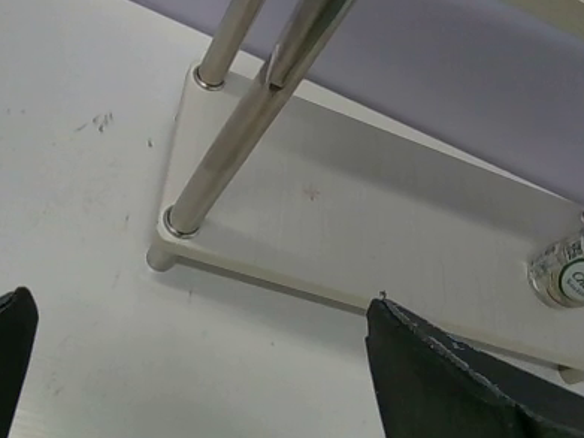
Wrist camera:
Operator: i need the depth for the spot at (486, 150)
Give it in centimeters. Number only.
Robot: 76.1
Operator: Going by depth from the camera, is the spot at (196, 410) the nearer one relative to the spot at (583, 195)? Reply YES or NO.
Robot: YES
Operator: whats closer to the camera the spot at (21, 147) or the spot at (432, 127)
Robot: spot at (21, 147)
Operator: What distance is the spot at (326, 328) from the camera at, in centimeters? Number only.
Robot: 54.4
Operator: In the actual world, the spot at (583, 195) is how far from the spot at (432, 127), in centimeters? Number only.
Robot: 23.5
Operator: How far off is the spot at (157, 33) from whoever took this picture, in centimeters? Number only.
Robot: 62.6
